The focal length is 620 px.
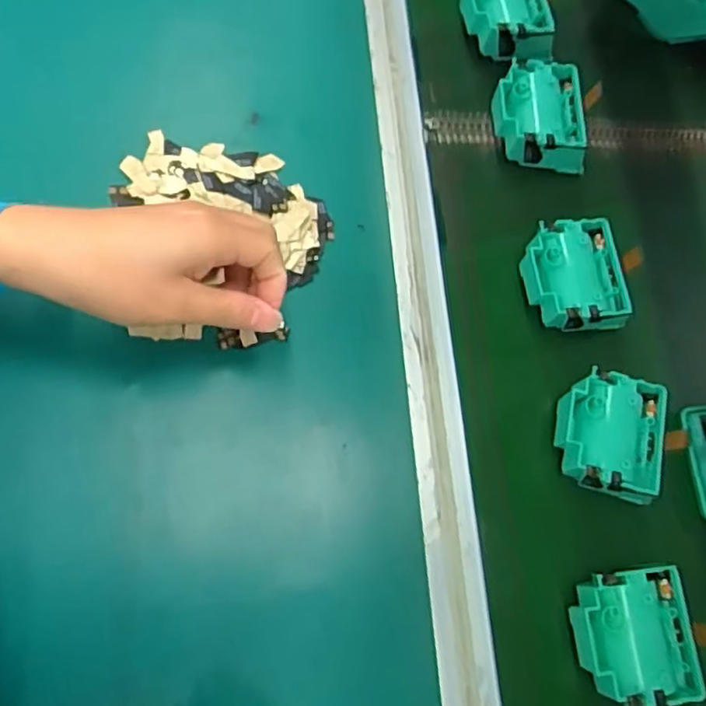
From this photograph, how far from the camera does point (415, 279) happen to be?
0.455 meters

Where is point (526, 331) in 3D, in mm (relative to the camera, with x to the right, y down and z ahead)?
(129, -16, 461)

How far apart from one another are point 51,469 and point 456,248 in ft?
1.194

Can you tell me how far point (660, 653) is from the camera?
36.1cm

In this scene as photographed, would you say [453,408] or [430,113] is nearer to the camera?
[453,408]

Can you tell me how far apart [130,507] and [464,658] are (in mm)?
287

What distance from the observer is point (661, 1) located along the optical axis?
543mm

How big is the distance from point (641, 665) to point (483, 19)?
1.567ft

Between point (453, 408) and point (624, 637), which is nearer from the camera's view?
point (624, 637)

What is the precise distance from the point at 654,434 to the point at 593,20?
40.6 centimetres

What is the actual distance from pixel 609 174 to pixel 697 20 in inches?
6.67

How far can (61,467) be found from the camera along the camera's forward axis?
49.4 cm

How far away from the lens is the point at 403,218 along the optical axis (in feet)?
1.538

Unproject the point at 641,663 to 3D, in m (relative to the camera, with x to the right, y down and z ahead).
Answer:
(0.167, 0.180, 0.357)

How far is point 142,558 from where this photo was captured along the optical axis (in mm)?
490

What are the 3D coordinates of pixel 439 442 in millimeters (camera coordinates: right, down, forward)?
(58, 60, 413)

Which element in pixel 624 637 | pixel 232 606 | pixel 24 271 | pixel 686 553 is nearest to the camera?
pixel 24 271

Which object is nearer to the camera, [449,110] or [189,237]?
[189,237]

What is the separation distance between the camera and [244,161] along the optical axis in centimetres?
45.3

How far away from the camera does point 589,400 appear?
40.9cm

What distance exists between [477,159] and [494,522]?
10.96 inches

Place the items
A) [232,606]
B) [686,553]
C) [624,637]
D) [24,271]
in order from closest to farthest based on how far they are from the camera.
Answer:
[24,271]
[624,637]
[686,553]
[232,606]

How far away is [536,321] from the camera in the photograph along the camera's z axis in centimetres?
46.3
